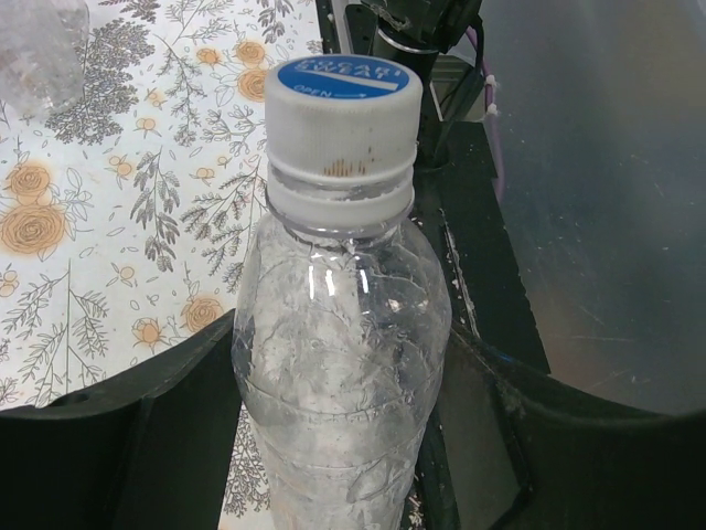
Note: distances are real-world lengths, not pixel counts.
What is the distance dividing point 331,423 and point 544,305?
305 mm

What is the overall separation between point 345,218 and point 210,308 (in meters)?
0.250

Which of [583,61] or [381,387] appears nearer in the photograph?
[381,387]

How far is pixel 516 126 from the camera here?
0.432 metres

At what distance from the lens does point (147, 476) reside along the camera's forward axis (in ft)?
0.238

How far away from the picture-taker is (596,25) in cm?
51.9

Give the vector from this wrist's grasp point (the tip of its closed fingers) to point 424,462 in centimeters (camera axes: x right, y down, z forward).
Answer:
(5.7, 11.7, 15.2)

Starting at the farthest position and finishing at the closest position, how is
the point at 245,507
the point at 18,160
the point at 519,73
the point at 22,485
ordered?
the point at 519,73, the point at 18,160, the point at 245,507, the point at 22,485

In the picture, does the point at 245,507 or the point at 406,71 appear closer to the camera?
the point at 406,71

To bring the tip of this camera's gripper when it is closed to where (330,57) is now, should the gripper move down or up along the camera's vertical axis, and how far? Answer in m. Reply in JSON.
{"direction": "up", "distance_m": 0.061}

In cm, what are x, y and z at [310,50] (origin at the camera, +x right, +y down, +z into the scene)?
(-3.3, -21.5, 42.4)

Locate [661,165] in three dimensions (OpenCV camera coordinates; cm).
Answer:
(33.1, -10.8, 44.6)

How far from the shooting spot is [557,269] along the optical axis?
14.73 inches

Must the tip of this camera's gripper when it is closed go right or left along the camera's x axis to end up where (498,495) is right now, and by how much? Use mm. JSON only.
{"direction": "right", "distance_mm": 31}

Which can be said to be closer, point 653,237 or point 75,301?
point 75,301

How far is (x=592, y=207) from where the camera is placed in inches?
16.07

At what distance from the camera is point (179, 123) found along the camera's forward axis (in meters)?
0.366

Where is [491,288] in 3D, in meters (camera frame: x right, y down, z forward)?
(0.121, 0.016, 0.355)

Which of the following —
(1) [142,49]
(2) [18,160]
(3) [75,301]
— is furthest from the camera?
(1) [142,49]

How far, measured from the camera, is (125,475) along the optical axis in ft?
0.214

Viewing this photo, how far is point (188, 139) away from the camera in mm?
361

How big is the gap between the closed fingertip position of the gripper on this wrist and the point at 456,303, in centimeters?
22.0

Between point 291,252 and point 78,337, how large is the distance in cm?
26.2

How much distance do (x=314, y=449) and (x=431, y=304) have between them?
1.90 inches

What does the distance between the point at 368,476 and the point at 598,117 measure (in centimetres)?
48.0

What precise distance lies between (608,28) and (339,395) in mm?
621

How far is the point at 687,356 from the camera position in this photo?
0.363 meters
